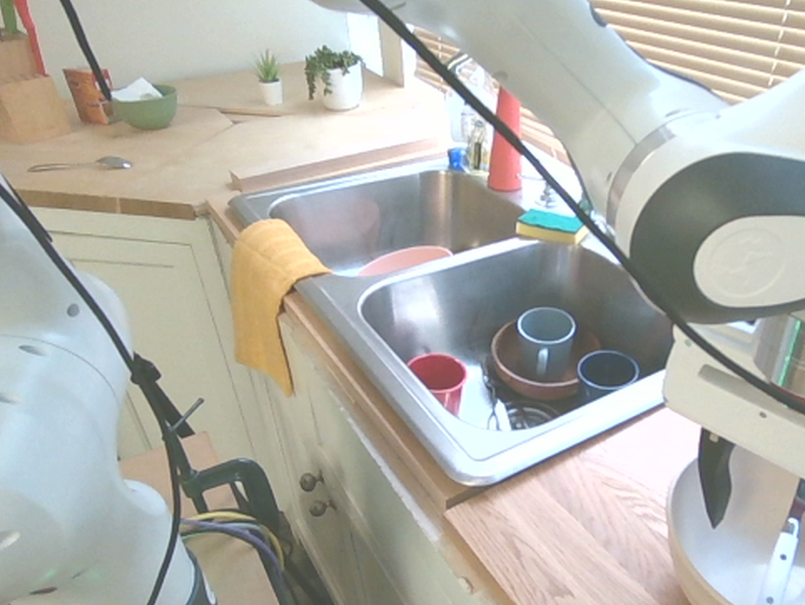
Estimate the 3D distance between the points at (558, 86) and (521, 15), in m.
0.04
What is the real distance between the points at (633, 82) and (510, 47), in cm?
7.4
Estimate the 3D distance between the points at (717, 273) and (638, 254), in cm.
3.6
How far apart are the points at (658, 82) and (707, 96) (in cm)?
3.2
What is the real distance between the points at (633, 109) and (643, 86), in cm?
2.1
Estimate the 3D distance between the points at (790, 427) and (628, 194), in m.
0.20
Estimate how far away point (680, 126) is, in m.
0.31
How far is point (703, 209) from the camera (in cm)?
27.9
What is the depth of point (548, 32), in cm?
34.2
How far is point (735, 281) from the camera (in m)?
0.29
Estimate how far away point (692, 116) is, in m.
0.31
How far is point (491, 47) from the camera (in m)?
0.34
